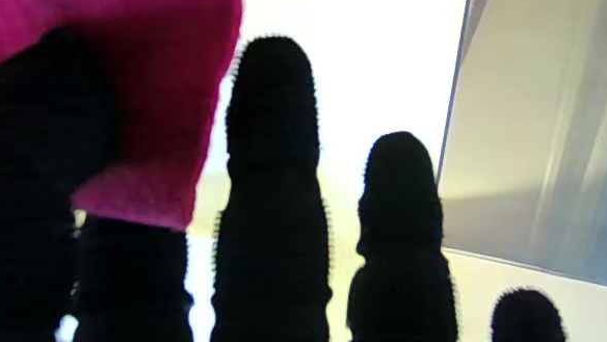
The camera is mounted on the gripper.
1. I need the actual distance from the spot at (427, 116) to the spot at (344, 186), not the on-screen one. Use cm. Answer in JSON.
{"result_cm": 11.4}
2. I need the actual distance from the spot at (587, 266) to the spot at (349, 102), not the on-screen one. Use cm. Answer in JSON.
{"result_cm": 30.2}
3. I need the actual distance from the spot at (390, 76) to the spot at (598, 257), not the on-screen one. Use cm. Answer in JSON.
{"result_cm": 28.6}
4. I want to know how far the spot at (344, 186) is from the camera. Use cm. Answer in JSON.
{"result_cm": 63.6}
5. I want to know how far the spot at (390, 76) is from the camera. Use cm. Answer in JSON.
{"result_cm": 60.0}
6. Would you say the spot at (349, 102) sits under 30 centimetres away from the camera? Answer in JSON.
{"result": false}
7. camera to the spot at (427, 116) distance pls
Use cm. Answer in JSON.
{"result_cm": 60.5}
